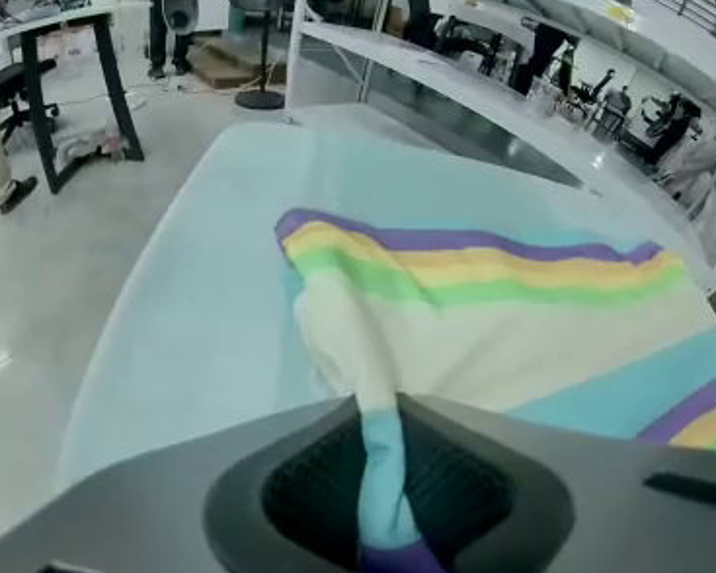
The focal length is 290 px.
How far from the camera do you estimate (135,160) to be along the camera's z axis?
1.228 meters

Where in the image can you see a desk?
(36, 28)

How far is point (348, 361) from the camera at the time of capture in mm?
124

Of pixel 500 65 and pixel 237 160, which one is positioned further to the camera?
pixel 500 65

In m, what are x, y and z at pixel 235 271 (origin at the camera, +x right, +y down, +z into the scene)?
(-0.071, -0.008, 0.163)

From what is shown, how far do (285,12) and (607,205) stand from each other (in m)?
5.130

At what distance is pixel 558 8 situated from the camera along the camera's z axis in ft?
1.999

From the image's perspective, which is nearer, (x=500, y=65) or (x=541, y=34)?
(x=541, y=34)

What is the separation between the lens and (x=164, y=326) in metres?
0.133

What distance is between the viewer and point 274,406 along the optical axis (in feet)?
0.409

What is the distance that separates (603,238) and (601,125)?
603.3 cm

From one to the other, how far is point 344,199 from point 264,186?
0.064m

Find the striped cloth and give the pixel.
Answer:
(381, 429)

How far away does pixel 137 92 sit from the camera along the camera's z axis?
1.762 m

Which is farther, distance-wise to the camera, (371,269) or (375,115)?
(375,115)

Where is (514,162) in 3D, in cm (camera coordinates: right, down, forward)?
(84.7, -66.1, 137.9)

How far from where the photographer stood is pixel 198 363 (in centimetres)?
12.8

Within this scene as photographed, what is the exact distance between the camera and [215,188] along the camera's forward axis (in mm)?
204

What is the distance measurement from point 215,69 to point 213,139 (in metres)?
1.309
